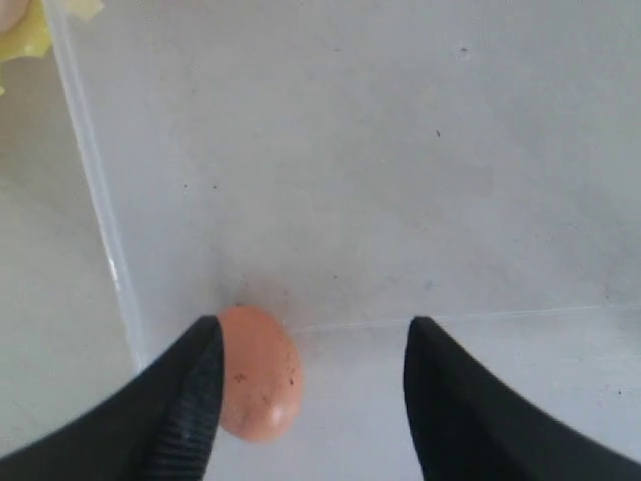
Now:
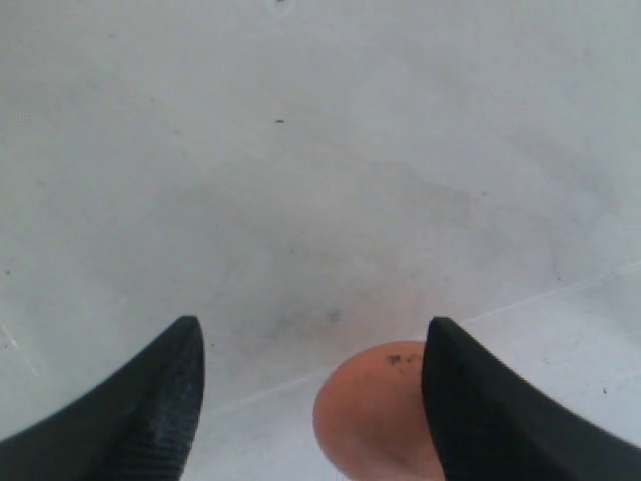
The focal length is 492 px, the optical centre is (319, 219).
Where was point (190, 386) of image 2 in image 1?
on the gripper
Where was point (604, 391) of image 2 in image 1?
[619, 393]
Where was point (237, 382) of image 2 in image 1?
[345, 313]
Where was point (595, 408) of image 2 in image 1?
[608, 405]
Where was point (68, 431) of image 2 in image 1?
on the gripper
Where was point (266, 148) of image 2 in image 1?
[416, 151]
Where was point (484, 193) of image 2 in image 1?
[566, 221]
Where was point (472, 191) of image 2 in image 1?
[558, 217]
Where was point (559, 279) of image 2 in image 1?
[606, 298]
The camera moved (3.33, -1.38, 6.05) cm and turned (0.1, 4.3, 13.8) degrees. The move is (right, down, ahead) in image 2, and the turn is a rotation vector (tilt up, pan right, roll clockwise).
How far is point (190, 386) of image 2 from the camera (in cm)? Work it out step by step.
Same point in image 1: it moves with the camera, so can't triangulate
Depth: about 10.6 cm
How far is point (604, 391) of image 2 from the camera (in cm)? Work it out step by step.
Same point in image 1: (619, 393)
Lens distortion: small
With the camera's turn undone = (619, 393) rotated by (-0.1, -4.3, -13.8) degrees = (602, 317)
Disparity in y = 317 - 391 = -74 px
Pixels from centre = 317 - 219 = 98 px
Depth = (focal length * move down - pixels from centre * move ahead) / disparity = (492 * (-1.38) - 98 * 6.05) / (-74) = (-678.96 - 592.9) / (-74) = -1271.86 / (-74) = 17.2 cm
